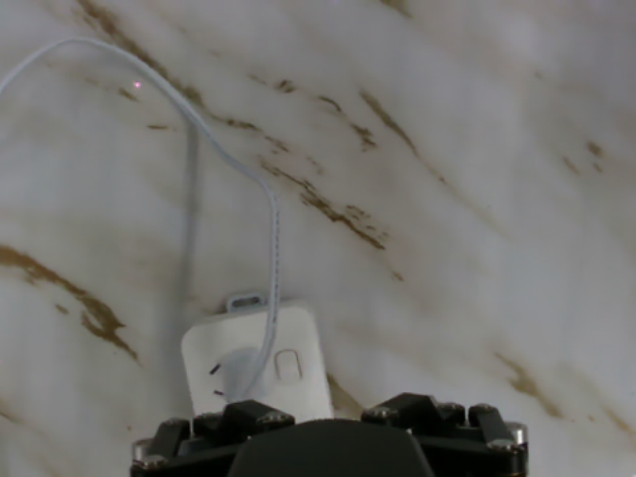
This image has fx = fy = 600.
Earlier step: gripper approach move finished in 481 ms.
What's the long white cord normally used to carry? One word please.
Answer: Electricity
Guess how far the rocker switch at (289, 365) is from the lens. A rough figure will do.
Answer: 342 mm
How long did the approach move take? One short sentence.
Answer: The approach move took 481 ms.
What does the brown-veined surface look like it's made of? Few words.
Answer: Marble or a marble-look material
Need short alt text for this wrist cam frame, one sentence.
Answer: A white power socket block with a cable lies on a marble-patterned surface in front of a black gripper.
